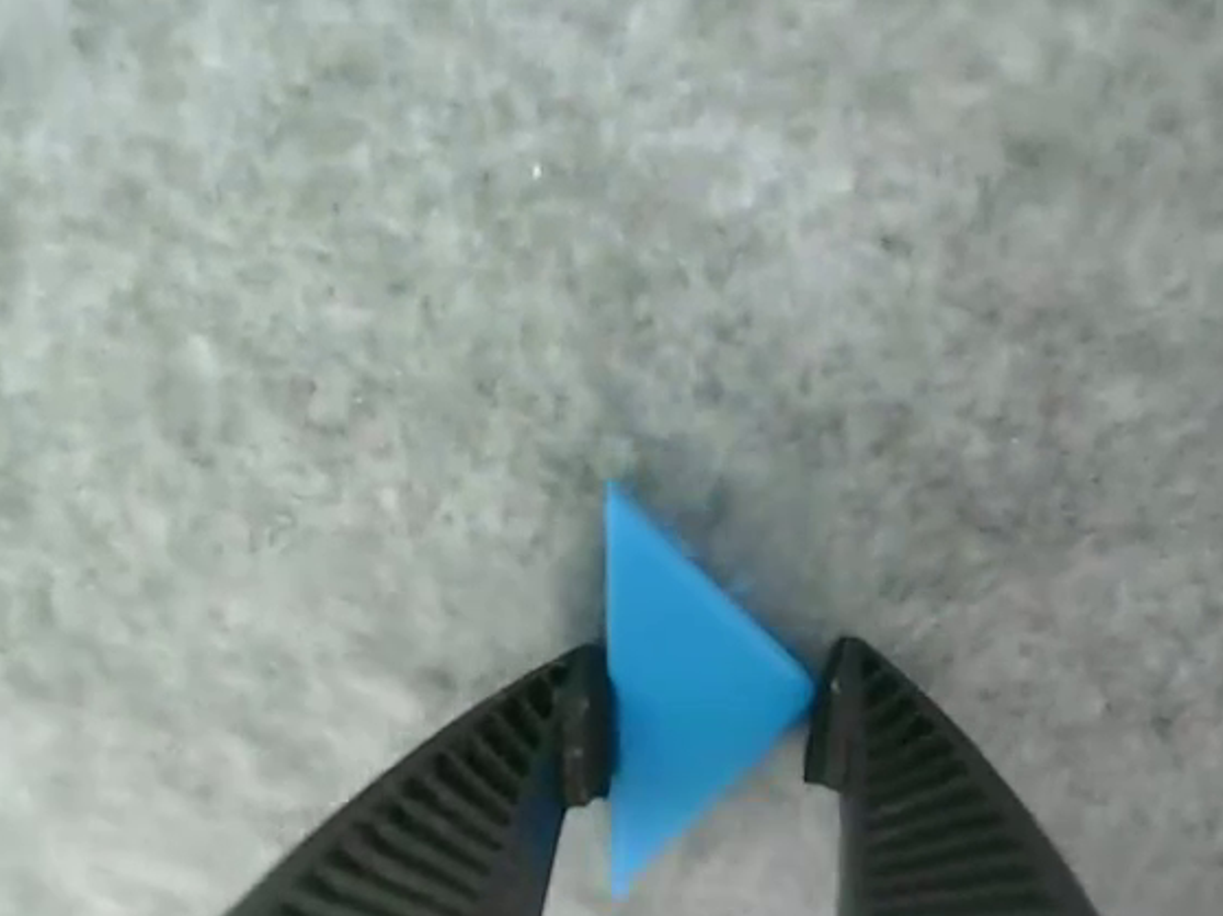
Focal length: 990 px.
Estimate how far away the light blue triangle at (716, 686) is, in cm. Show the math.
True size ≈ 2.3 cm
Edges: (615, 689), (812, 685)
Apparent size = √((812 - 615)² + (689 - 685)²) = 197 px
Distance = focal length × true size / apparent size = 990 × 2.3 / 197 = 11.6 cm
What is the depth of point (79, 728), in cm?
12.2
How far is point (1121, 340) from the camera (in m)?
0.12
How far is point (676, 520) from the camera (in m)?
0.12
